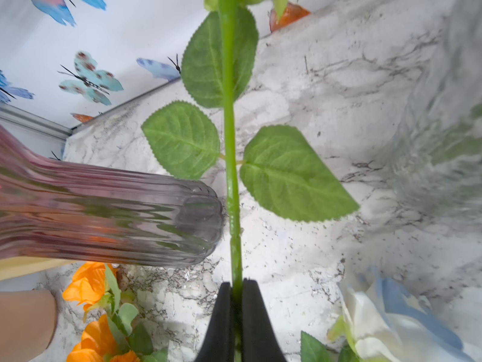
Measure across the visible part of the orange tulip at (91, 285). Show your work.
Physical size ≈ 5.3 cm
Edge pixels: (74, 275), (104, 293)
Apparent size = √((104 - 74)² + (293 - 275)²) = 35 px
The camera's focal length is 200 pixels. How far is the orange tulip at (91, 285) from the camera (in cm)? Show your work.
Distance = focal length · physical size / apparent size = 200 · 5.3 / 35 = 30.3 cm
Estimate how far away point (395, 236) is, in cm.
17.4
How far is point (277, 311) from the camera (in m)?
0.21
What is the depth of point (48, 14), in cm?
29.4
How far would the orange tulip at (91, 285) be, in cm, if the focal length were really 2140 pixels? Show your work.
Distance = focal length · physical size / apparent size = 2140 · 5.3 / 35 = 324.1 cm
